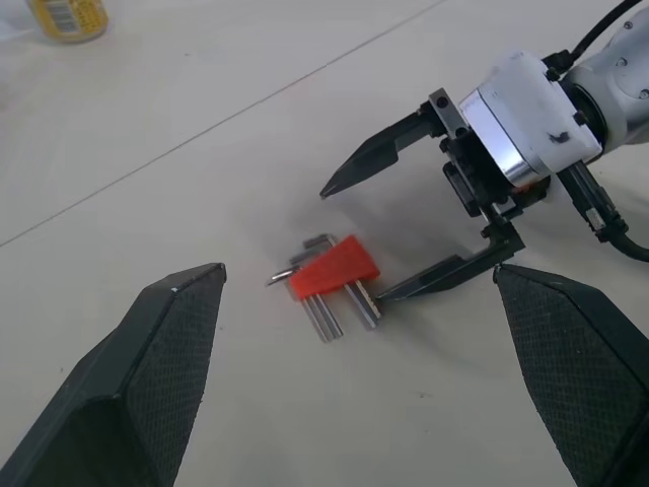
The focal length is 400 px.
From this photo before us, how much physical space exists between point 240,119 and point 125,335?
0.308 meters

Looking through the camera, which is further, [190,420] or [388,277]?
[388,277]

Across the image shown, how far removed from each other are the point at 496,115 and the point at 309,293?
0.442 ft

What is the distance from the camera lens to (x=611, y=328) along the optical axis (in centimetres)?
6.7

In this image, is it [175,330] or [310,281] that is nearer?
[175,330]

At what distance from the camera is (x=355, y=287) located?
0.787ft

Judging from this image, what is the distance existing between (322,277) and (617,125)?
0.164 m

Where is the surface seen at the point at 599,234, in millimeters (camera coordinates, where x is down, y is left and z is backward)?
(-4, -124, -181)

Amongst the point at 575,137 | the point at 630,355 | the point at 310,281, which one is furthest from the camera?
the point at 310,281

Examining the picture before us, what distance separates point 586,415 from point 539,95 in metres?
0.138

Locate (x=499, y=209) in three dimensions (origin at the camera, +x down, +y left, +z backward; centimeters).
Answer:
(-1.7, -8.4, -19.5)

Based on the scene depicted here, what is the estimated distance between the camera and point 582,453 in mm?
69

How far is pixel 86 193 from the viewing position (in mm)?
294

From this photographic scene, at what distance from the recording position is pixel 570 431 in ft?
0.239

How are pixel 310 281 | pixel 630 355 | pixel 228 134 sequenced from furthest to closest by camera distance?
pixel 228 134, pixel 310 281, pixel 630 355

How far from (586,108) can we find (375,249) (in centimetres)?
13.3

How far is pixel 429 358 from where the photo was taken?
0.214 meters

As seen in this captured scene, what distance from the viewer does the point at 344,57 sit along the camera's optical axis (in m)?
0.403

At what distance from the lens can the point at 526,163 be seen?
0.171 meters

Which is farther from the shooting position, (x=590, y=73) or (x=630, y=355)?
(x=590, y=73)

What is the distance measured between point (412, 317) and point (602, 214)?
0.106m

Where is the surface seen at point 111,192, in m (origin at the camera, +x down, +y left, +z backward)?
(-0.038, 0.158, -0.294)

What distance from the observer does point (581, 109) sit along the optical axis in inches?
7.25
